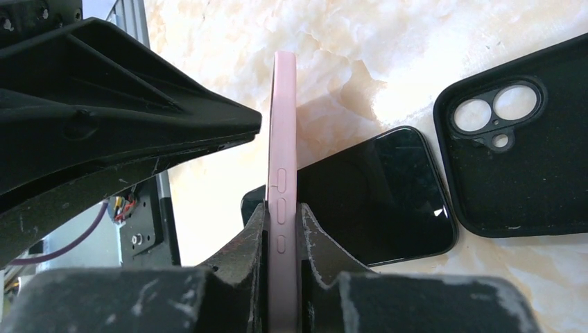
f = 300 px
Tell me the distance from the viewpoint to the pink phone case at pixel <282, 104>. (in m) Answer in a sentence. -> In camera coordinates, the pink phone case at pixel <282, 104> has a depth of 0.154 metres.
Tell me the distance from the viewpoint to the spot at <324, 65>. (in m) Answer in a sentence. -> In camera coordinates, the spot at <324, 65> has a depth of 0.213 metres.
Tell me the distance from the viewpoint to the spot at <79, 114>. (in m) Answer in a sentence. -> In camera coordinates, the spot at <79, 114> has a depth of 0.082 metres.
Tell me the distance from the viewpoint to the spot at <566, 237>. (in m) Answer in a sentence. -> In camera coordinates, the spot at <566, 237> has a depth of 0.125 metres.
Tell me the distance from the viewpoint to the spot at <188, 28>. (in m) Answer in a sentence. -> In camera coordinates, the spot at <188, 28> has a depth of 0.339 metres.
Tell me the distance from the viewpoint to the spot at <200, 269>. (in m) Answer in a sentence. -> In camera coordinates, the spot at <200, 269> has a depth of 0.038 metres.
